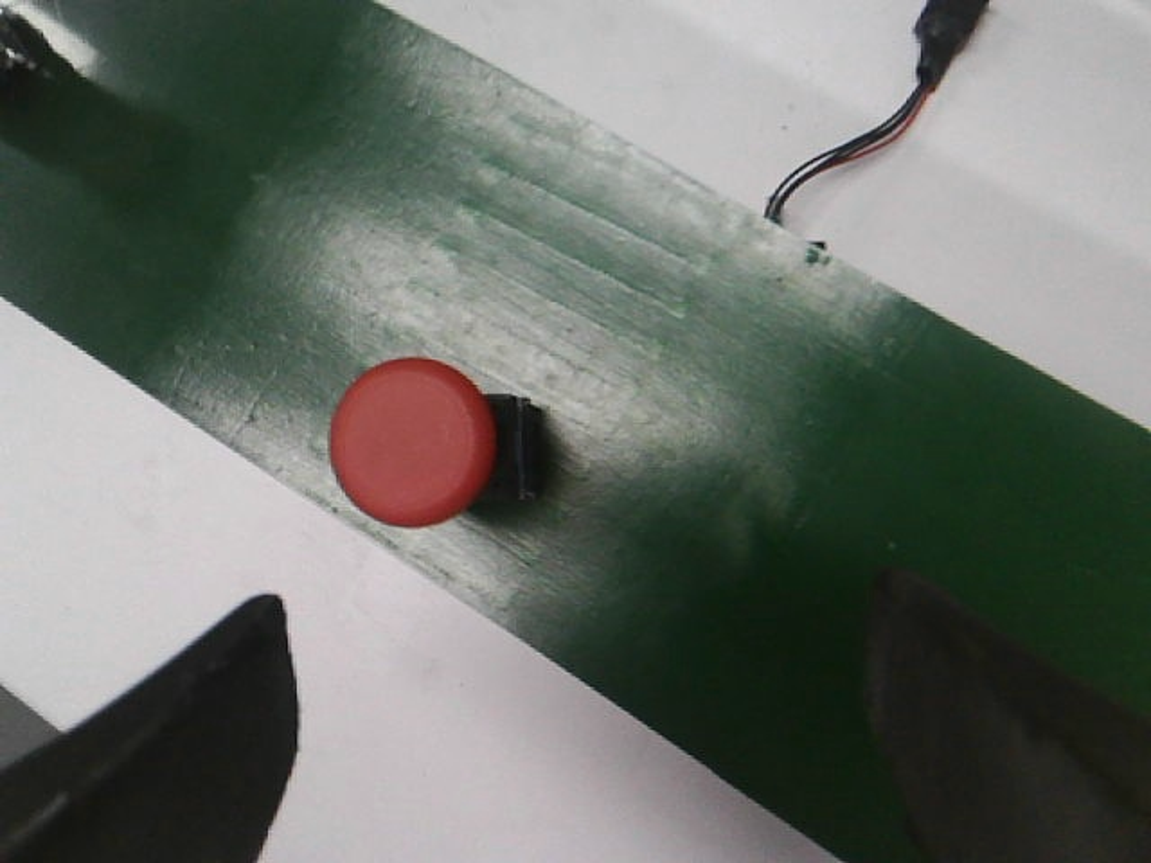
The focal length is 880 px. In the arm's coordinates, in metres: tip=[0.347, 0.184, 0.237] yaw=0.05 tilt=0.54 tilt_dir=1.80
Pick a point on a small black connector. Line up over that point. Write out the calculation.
Small black connector: pixel (941, 49)
Where the gripper would land: (636, 605)
Gap right in the picture ≈ 0.111 m
Gap up in the picture ≈ 0.184 m
Picture right, in the arm's axes = (cos(yaw), sin(yaw)) = (cos(0.05), sin(0.05)) = (0.999, 0.050)
Picture up, in the arm's axes = (-sin(yaw), cos(yaw)) = (-0.050, 0.999)
Move = gap right × picture right + gap up × picture up = 0.111 × (0.999, 0.050) + 0.184 × (-0.050, 0.999) = (0.102, 0.189) m
Goal = tip + move = (0.347, 0.184) + (0.102, 0.189) = (0.449, 0.373) m
Distance to move = √(0.102² + 0.189²) = 0.215 m
Lined up already (within 0.02 m)? 0.215 ≥ 0.02, so no
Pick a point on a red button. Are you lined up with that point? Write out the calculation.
Red button: pixel (414, 423)
Where the gripper would land: (636, 605)
Gap right in the picture ≈ -0.040 m
Gap up in the picture ≈ 0.041 m
Picture right, in the arm's axes = (cos(yaw), sin(yaw)) = (cos(0.05), sin(0.05)) = (0.999, 0.050)
Picture up, in the arm's axes = (-sin(yaw), cos(yaw)) = (-0.050, 0.999)
Move = gap right × picture right + gap up × picture up = -0.040 × (0.999, 0.050) + 0.041 × (-0.050, 0.999) = (-0.042, 0.039) m
Goal = tip + move = (0.347, 0.184) + (-0.042, 0.039) = (0.305, 0.223) m
Distance to move = √((-0.042)² + 0.039²) = 0.057 m
Lined up (within 0.02 m)? 0.057 ≥ 0.02, so no
